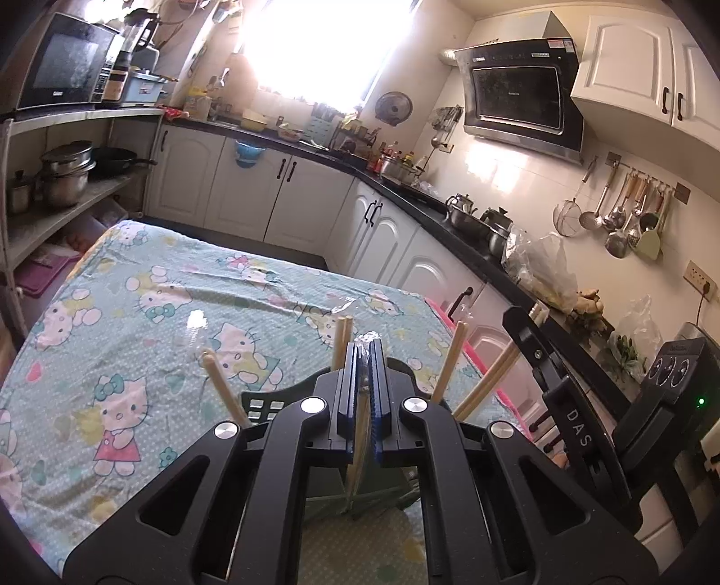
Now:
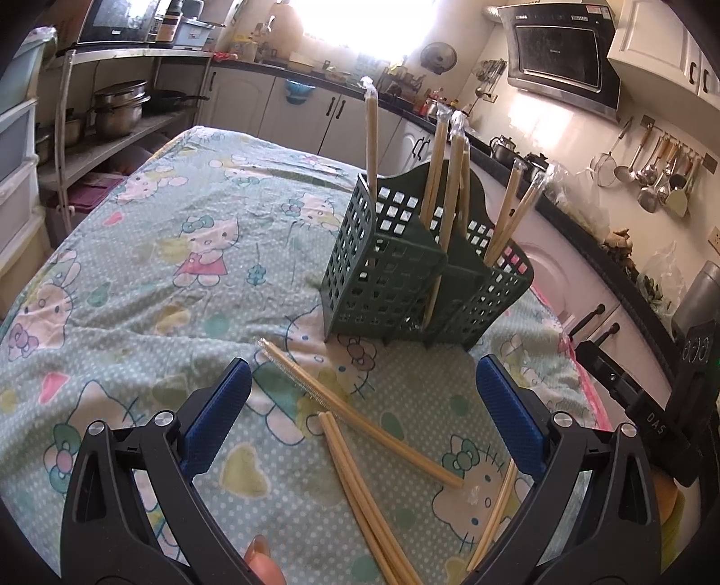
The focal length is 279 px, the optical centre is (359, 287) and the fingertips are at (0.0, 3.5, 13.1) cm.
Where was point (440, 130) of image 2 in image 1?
[344, 324]
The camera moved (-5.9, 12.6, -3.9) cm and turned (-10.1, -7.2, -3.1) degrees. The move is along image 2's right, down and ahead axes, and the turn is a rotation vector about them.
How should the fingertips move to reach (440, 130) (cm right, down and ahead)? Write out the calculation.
In image 1: (344, 324)
Lens distortion: too large to triangulate
Estimated depth ≈ 19.6 cm
Right of the camera ≈ 6.7 cm
Down from the camera ≈ -12.9 cm
Offset = (right, down, depth) − fingertips = (6.7, -12.9, 19.6) − (0.0, 3.5, 13.1) = (6.7, -16.4, 6.5) cm
Would the fingertips close on that exact spot? no
